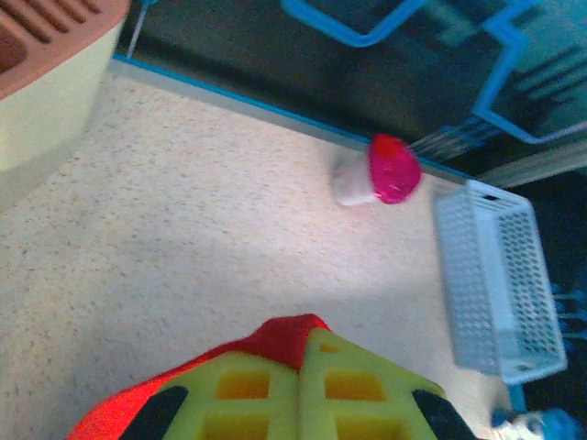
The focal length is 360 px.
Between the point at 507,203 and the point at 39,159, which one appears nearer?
the point at 39,159

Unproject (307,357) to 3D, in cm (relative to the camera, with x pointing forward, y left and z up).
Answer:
(7.4, -0.3, -2.9)

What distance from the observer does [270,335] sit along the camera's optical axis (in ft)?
0.283

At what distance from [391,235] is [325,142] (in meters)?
0.191

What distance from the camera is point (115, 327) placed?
336 mm

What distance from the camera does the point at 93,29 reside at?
0.624ft

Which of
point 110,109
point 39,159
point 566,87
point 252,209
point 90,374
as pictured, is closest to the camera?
point 39,159

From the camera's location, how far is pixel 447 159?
74.1 cm

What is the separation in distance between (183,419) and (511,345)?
2.797 feet

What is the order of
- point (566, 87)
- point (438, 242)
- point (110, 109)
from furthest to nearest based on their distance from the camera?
point (438, 242)
point (566, 87)
point (110, 109)

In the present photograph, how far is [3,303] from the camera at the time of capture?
293mm

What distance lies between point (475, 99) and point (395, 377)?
0.582m

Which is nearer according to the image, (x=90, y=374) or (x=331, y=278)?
(x=90, y=374)

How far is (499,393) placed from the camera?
0.672m

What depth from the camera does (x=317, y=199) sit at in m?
0.523

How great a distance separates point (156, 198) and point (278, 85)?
9.01 inches

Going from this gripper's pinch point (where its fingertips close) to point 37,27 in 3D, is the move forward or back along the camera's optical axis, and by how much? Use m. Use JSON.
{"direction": "forward", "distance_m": 0.083}

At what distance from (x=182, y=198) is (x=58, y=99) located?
201 millimetres

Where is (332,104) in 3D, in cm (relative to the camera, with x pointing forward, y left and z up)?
(53.5, -5.8, 17.3)

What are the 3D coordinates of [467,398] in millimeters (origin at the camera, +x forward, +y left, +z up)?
(613, -301, -310)

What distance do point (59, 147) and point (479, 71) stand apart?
50.3 centimetres

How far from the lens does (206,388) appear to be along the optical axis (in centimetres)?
6.3

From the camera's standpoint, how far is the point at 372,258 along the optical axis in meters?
0.560

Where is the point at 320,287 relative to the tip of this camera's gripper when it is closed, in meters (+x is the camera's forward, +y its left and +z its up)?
(0.395, -0.036, -0.058)

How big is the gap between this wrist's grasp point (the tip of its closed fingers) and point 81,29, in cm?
19.9

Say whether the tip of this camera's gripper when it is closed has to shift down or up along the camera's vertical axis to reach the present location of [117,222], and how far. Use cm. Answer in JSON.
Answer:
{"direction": "up", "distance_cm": 3.1}

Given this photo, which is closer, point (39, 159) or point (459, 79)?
point (39, 159)
